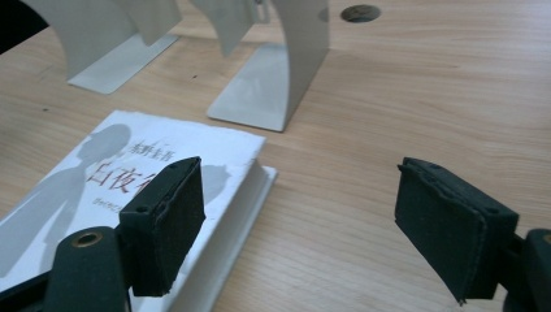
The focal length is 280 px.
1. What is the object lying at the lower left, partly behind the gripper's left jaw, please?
A white book
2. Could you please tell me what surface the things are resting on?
They are resting on a light wooden tabletop.
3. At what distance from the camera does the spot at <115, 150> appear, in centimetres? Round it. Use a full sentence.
The range from the camera to the spot at <115, 150> is 20 centimetres.
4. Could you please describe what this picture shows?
A gripper with two dark jaws is held open above a wooden surface, with a white book at the left and pale, curved bookend-like stands behind it.
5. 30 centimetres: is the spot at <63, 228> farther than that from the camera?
No
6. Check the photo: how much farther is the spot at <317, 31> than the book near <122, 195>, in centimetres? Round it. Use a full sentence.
Behind the book near <122, 195>, at a greater camera distance, sits the spot at <317, 31>, by 10 centimetres.
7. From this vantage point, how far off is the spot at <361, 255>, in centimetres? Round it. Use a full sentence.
The range from the camera to the spot at <361, 255> is 17 centimetres.
